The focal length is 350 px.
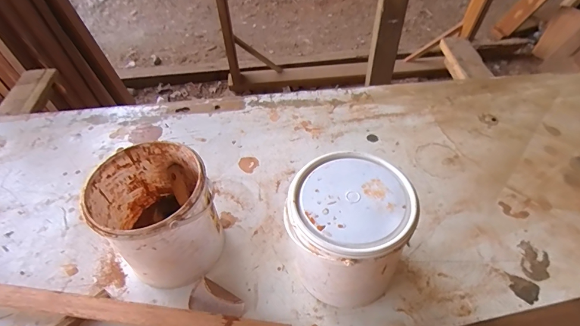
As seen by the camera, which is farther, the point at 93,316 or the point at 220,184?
the point at 220,184

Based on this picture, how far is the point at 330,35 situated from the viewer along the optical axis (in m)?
2.75

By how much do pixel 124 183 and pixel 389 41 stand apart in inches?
55.90

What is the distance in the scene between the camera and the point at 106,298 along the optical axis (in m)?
0.59

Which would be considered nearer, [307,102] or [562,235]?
[562,235]

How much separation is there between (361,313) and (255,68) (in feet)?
6.55

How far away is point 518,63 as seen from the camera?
95.43 inches

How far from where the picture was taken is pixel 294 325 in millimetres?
562

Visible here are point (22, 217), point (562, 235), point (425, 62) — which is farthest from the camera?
point (425, 62)

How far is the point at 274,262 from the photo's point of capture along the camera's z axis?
0.64 metres

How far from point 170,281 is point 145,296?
0.06 m

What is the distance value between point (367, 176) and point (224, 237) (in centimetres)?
31.2

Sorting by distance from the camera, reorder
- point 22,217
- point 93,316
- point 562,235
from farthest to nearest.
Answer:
point 22,217 → point 562,235 → point 93,316

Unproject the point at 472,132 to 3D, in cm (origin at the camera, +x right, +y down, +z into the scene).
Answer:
(43.6, -7.2, 83.0)

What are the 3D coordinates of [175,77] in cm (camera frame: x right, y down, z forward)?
(-75.2, -56.4, 229.2)

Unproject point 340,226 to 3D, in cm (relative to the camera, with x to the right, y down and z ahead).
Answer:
(6.8, 8.5, 46.4)

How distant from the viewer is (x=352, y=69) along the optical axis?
2243mm

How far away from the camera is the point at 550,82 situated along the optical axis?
3.107ft

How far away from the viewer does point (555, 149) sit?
2.568 feet

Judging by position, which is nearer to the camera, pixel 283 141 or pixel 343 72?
pixel 283 141

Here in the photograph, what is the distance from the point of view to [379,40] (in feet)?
5.43

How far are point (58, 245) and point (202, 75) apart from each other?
1.80 metres

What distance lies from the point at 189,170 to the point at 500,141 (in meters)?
0.70
